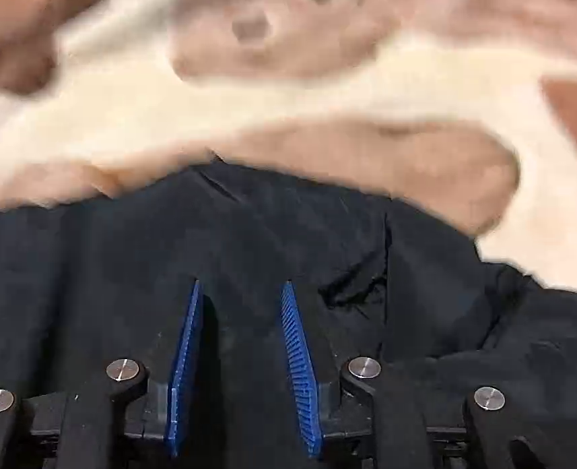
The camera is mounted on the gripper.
When you look at this photo, can you tell me which of the two, the surface at (70,324) or the surface at (462,128), is positioned farther away from the camera that took it? The surface at (462,128).
Can you tell how far the surface at (36,422) is from the camera? About 6.2 cm.
From where the camera is, is the surface at (268,56) the more distant one compared to the surface at (311,174)? (Y/N) Y.
What's the camera's distance to the surface at (104,265)? About 13.8 cm.
Report the point-to-point distance between the surface at (462,128) and the surface at (268,56). About 16.0 cm.
